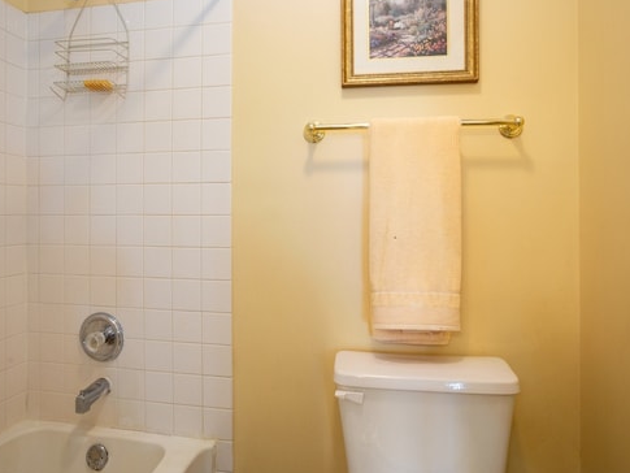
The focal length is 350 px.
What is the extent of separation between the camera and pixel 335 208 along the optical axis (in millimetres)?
1083

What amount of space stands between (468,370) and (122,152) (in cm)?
125

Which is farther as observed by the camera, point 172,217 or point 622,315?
point 172,217

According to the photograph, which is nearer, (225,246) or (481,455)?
(481,455)

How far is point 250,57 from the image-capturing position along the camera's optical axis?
1.09 meters

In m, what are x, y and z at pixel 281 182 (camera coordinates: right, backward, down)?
(-0.11, -1.09, -0.17)

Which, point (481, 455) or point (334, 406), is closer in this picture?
point (481, 455)

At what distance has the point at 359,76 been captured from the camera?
1.05m

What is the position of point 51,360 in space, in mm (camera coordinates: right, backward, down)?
(-948, -1187, 445)

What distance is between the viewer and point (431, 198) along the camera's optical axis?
0.96 m

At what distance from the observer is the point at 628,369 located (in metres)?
0.84

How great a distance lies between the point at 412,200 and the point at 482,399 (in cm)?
53

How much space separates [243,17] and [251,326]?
3.24 feet

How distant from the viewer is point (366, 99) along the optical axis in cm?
107

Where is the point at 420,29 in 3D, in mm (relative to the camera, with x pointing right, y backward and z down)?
(300, -1032, -600)

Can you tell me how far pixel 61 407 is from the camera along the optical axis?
119 centimetres

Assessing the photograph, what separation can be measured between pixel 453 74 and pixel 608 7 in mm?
354

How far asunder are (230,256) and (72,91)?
81 cm

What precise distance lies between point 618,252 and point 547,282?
0.21m

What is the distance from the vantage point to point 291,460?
110 cm

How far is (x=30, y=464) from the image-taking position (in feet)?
3.67
